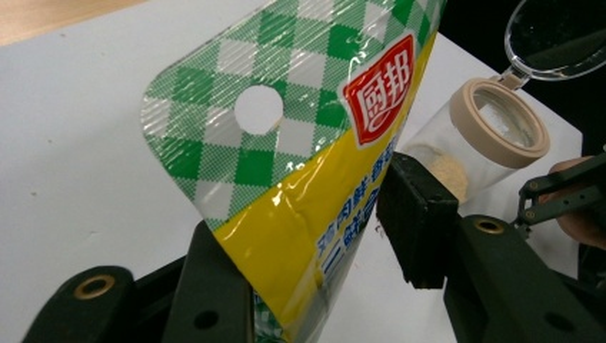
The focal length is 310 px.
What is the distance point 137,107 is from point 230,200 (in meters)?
0.224

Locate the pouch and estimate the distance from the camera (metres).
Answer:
(315,165), 0.062 metres

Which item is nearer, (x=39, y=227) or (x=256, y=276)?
(x=256, y=276)

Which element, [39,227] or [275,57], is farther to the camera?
[39,227]

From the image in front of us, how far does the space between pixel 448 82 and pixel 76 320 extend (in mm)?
456

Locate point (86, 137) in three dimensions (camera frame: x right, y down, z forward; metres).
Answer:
(-0.153, -0.024, 0.217)

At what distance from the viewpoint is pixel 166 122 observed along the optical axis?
0.058 meters

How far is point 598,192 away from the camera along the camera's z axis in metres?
0.203

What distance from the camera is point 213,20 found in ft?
1.072

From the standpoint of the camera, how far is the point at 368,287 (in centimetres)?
22.7

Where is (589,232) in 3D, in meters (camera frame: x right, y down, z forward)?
(0.218, 0.046, 0.234)

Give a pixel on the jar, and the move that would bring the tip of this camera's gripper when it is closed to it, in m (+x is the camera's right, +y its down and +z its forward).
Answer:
(486, 135), offset (0.121, -0.028, 0.108)

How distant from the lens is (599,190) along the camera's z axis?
20.3 centimetres

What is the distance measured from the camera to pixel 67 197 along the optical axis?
0.193m

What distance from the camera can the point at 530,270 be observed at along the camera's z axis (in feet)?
0.189

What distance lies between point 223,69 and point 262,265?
39 millimetres

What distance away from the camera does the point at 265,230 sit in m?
0.062

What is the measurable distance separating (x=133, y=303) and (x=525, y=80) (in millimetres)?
312

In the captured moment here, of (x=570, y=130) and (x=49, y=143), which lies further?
(x=570, y=130)
